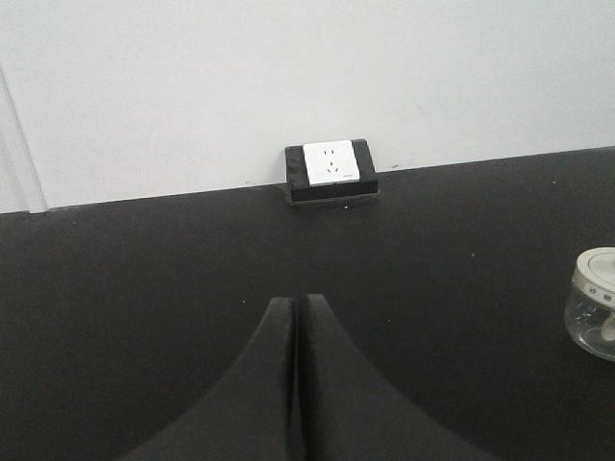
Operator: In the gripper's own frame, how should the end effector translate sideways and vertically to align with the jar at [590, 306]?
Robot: right by 26.1 cm; down by 16.0 cm
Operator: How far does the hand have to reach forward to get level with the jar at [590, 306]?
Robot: 24.7 cm
